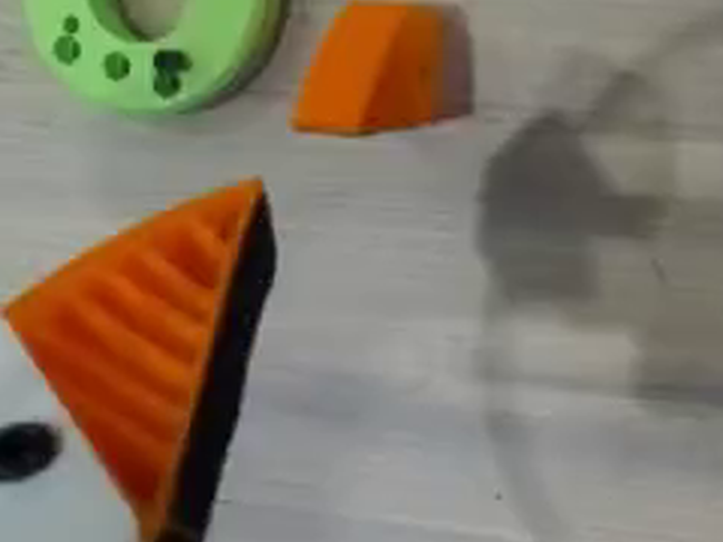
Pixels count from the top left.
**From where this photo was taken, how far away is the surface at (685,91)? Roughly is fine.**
35 centimeters

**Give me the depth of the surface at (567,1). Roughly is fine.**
35 centimeters

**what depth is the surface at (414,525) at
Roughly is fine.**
40 centimeters

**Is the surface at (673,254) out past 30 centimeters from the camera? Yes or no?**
yes

